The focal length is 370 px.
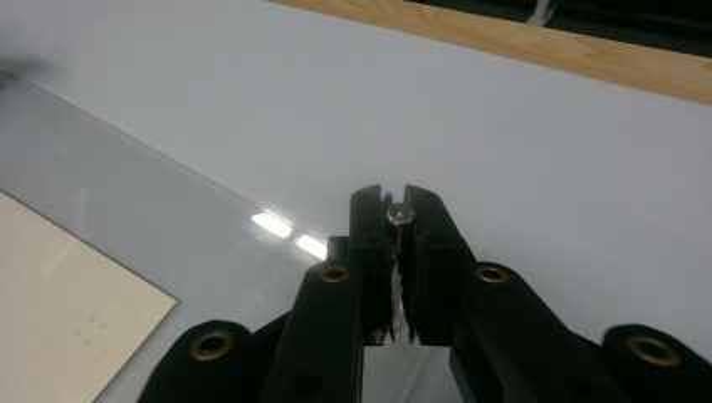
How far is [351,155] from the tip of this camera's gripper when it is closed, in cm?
8.2

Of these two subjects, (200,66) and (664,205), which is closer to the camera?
(664,205)

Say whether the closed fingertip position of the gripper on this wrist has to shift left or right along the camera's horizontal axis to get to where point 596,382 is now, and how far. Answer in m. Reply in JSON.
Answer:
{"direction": "right", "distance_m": 0.023}

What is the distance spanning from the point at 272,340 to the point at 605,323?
12.2 centimetres

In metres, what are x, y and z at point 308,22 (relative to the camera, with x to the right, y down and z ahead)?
(-0.036, -0.137, 0.279)

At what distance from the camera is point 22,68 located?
0.875 ft

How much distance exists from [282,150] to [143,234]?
0.08 metres

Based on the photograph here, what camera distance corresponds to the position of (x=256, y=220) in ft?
0.55

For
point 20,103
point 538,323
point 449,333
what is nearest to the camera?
point 538,323

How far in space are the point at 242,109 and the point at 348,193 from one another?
0.09 m

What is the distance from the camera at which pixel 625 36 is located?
4.515 ft

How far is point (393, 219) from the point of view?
9.0 centimetres

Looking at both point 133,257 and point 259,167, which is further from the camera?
point 259,167

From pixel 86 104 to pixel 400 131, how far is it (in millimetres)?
201

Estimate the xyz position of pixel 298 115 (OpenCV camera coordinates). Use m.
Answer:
(-0.033, -0.050, 0.211)

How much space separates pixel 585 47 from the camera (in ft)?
0.86

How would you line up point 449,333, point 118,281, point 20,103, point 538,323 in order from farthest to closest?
point 20,103 > point 118,281 > point 449,333 > point 538,323

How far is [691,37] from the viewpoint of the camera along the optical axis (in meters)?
1.34

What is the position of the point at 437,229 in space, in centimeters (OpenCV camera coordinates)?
(1.8, 0.6, 8.1)

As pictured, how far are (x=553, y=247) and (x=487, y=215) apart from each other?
0.03 m

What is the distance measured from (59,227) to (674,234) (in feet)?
0.89

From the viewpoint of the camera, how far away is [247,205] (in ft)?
0.57

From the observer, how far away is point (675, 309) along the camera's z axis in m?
0.13

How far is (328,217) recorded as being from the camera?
165 millimetres

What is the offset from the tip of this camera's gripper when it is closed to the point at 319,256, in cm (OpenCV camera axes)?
(-2.4, 1.6, 4.0)

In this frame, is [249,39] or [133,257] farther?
[249,39]

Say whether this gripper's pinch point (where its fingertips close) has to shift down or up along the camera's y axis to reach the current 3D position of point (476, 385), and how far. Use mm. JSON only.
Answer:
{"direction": "down", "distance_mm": 27}
